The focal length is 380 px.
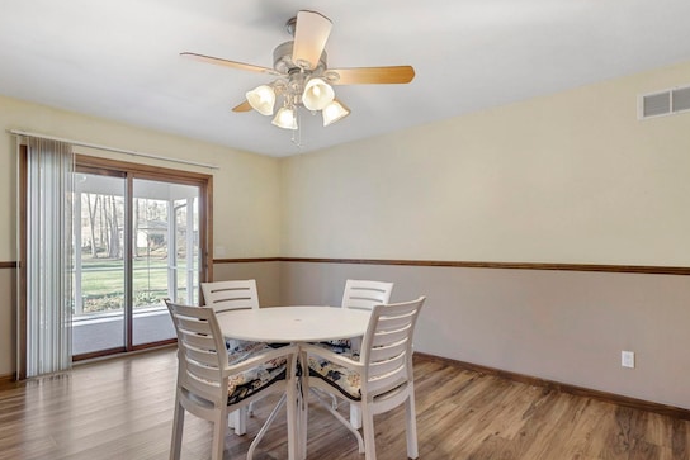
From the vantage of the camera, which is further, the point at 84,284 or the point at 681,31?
the point at 84,284

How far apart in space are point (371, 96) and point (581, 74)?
1.51 meters

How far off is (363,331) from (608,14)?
2143mm

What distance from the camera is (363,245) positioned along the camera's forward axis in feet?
14.3

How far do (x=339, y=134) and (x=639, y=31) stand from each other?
8.56 ft

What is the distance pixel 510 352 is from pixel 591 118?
6.50ft

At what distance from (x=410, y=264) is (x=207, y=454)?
254 cm

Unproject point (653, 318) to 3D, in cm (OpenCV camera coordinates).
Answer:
(214, 62, 268)

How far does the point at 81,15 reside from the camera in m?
2.01

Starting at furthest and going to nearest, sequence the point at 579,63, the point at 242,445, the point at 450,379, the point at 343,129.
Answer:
the point at 343,129, the point at 450,379, the point at 579,63, the point at 242,445

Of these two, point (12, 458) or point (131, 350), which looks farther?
point (131, 350)

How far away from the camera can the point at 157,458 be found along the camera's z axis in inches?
78.4

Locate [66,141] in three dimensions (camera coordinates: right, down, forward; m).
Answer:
(-2.51, -0.80, 3.32)

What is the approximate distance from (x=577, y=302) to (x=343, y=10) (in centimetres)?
267

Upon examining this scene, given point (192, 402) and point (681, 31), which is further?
point (681, 31)

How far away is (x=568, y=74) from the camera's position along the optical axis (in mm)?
2803

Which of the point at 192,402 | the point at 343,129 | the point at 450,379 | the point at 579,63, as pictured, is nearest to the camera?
the point at 192,402

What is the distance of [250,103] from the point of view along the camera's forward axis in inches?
82.2

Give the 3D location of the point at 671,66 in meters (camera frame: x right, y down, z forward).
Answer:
(2.20, -1.10, 2.69)

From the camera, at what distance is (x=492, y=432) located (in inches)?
92.5

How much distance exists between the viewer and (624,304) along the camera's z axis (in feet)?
9.16

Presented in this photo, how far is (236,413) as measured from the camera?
2.31 m

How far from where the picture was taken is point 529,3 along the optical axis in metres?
2.01
